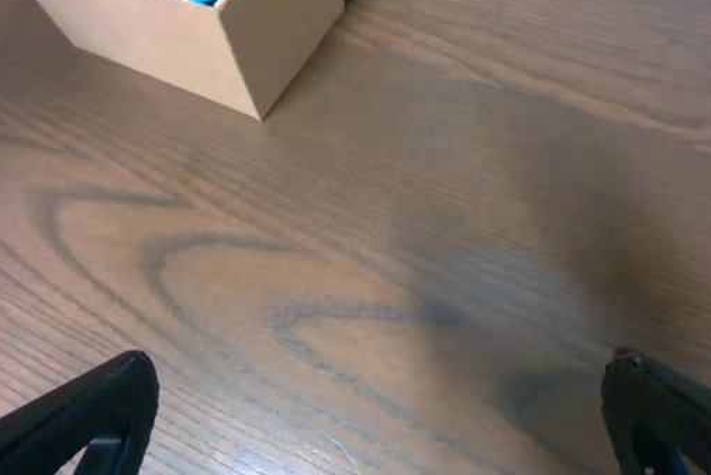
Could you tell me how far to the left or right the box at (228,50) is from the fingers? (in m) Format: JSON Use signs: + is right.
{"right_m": -0.091}
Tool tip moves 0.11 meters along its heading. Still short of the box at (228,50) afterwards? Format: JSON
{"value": true}
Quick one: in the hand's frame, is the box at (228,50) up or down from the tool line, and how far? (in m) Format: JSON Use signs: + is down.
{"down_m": -0.050}
